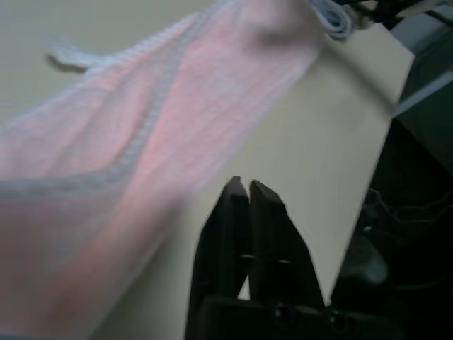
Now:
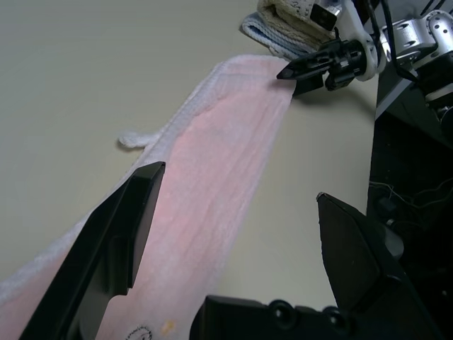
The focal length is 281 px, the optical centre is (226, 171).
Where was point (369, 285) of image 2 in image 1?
on the gripper
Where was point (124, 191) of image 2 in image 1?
on the gripper
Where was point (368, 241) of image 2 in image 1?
on the gripper
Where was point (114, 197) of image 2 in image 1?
on the gripper
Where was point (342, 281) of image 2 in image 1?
on the gripper
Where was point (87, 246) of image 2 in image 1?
on the gripper
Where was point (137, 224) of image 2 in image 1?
on the gripper
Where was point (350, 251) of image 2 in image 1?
on the gripper
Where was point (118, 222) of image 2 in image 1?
on the gripper
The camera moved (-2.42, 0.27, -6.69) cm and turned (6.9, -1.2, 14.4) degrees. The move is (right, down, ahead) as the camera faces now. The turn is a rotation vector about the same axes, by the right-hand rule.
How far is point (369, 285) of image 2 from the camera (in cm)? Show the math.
Same point in image 1: it moves with the camera, so can't triangulate
Depth ≈ 8.1 cm
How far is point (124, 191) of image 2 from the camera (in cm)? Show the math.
Same point in image 1: it moves with the camera, so can't triangulate
Depth ≈ 9.3 cm
